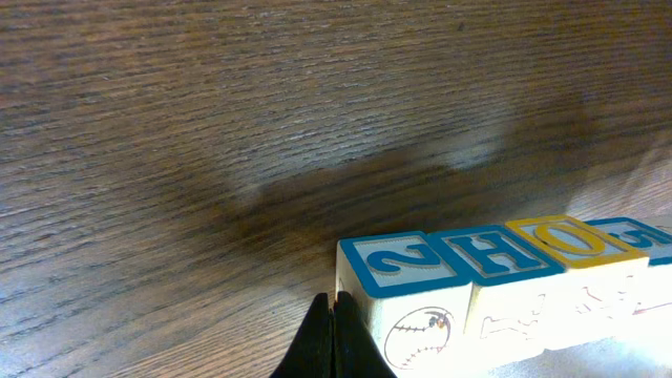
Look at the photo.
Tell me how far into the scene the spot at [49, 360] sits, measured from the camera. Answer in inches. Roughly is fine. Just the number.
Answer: 3
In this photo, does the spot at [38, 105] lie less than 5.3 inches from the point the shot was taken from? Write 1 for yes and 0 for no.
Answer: 1
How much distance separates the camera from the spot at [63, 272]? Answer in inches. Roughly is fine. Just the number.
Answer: 3
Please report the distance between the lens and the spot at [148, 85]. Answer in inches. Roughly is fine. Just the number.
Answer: 3
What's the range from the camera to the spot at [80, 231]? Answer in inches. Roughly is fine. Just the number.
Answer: 3
